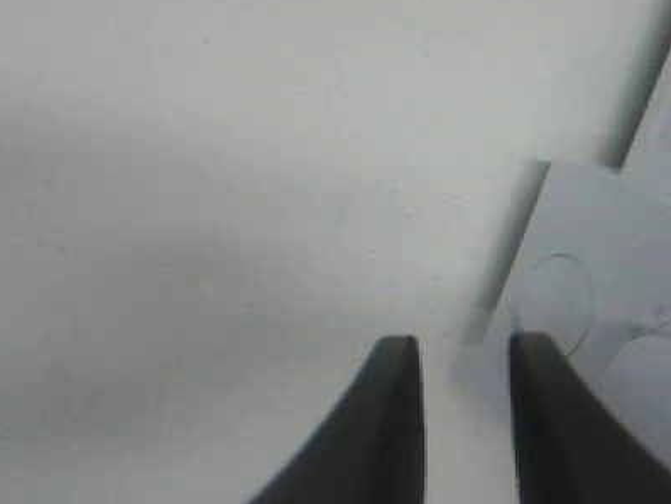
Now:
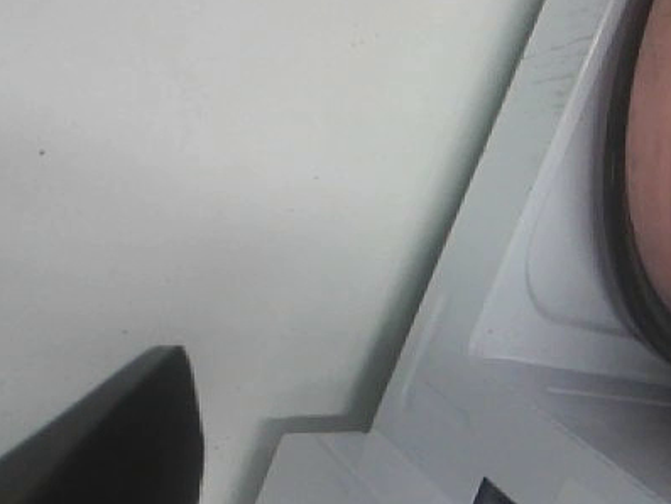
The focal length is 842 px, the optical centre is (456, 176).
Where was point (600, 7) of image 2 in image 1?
out of view
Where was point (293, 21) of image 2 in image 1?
out of view
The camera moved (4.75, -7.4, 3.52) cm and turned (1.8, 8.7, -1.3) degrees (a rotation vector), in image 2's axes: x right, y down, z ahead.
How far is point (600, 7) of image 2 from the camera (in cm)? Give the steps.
In image 1: out of view, so can't triangulate
Depth ≈ 26.8 cm
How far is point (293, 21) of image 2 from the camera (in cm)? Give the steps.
In image 1: out of view, so can't triangulate
Depth ≈ 25.3 cm
